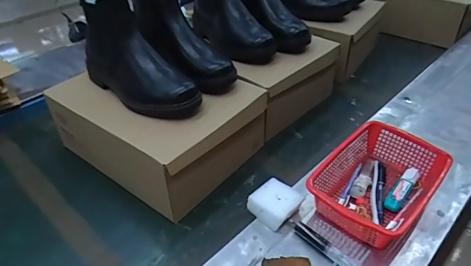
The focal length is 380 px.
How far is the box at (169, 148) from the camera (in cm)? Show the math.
Edges: (44, 94), (267, 104)
Actual size ≈ 42.9 cm
Apparent size = √((267 - 44)² + (104 - 94)²) = 223 px
Distance = focal length · actual size / apparent size = 380 · 42.9 / 223 = 73.1 cm
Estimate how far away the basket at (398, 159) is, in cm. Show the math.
Edges: (411, 133), (345, 232)
Actual size ≈ 18.9 cm
Apparent size = √((411 - 345)² + (232 - 133)²) = 119 px
Distance = focal length · actual size / apparent size = 380 · 18.9 / 119 = 60.4 cm
